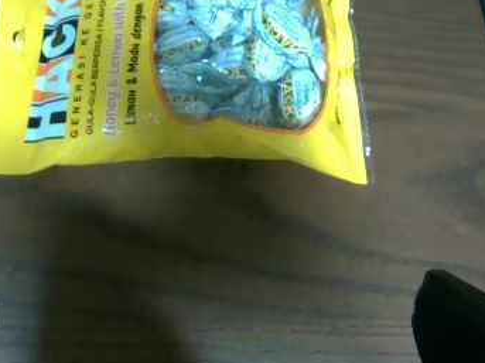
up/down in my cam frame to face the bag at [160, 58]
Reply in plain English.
Go up to aim at the bag at [160, 58].
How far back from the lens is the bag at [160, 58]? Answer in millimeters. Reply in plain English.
Maybe 186 millimetres.
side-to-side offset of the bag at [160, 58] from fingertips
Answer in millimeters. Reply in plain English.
About 15 millimetres to the left.
